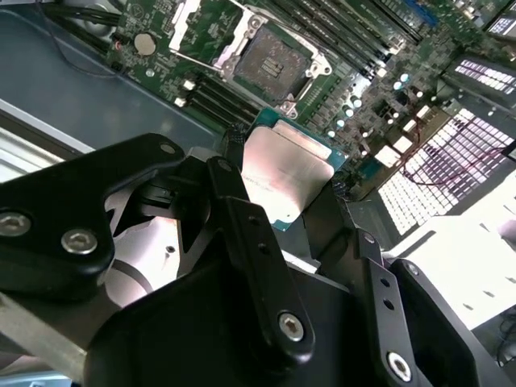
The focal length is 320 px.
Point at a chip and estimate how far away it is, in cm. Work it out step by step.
Position in the image: (271, 66)
Opposite edges: (245, 51), (298, 84)
Size in the image = √((298 - 245)² + (84 - 51)²) = 62 px
Physical size ≈ 6.2 cm
Distance = focal length · physical size / size in the image = 320 · 6.2 / 62 = 32.0 cm
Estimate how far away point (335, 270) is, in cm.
11.3
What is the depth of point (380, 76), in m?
0.32
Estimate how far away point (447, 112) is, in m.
0.31
